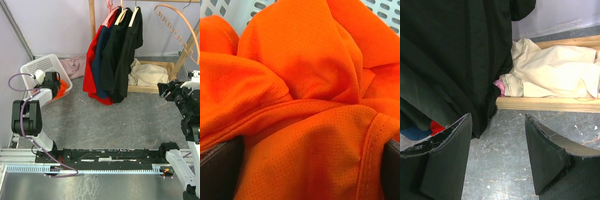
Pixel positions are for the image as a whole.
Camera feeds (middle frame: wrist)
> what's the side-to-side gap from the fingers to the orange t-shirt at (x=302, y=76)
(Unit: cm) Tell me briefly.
Close to 0.2cm to the left.
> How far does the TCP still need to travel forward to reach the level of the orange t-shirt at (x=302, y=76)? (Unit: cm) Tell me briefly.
Approximately 1.0cm.
